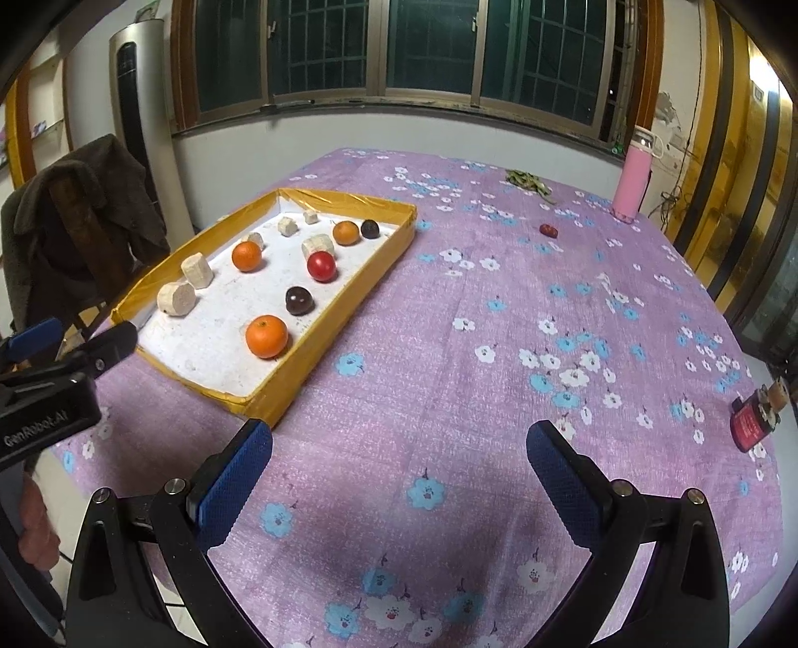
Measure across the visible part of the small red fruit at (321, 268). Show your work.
Physical size ≈ 3.3 cm
Opposite edges: (316, 251), (326, 282)
Size in the image = √((326 - 316)² + (282 - 251)²) = 33 px
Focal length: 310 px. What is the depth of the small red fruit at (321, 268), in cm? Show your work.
Distance from the camera = focal length × physical size / size in the image = 310 × 3.3 / 33 = 31.0 cm
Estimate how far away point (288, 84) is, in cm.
122.3
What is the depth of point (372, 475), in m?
0.17
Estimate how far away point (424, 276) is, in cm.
31.4
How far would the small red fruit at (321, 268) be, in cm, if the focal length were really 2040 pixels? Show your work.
Distance from the camera = focal length × physical size / size in the image = 2040 × 3.3 / 33 = 204.0 cm
